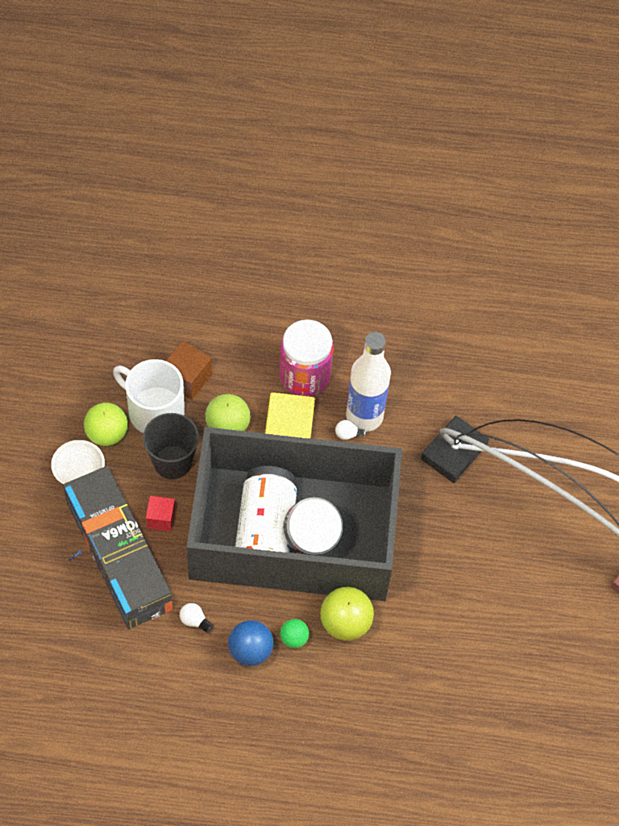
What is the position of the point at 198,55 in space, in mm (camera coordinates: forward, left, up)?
(3039, 200, 645)

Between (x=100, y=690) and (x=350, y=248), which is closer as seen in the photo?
(x=100, y=690)

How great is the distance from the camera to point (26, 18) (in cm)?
306.4

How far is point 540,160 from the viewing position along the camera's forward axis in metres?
2.96

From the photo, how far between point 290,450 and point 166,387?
0.859ft

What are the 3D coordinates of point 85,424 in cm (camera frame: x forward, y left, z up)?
(262.2, 35.0, -1.8)

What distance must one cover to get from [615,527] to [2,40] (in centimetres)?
141.9

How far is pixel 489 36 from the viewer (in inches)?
121.54

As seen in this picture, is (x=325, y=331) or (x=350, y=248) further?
(x=350, y=248)

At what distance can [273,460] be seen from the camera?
102.24 inches

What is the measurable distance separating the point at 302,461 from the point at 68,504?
36.7cm

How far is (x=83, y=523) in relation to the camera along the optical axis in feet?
8.25

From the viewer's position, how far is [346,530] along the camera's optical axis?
2.60 metres

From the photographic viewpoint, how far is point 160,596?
2463mm

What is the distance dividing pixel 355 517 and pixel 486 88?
891 mm

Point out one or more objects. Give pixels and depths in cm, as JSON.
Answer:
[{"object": "box", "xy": [118, 547], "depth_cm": 249.8}, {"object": "bottle", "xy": [369, 385], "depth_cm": 255.9}]

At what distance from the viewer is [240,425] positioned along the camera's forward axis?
2627 millimetres

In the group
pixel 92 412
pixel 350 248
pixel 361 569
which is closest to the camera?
pixel 361 569
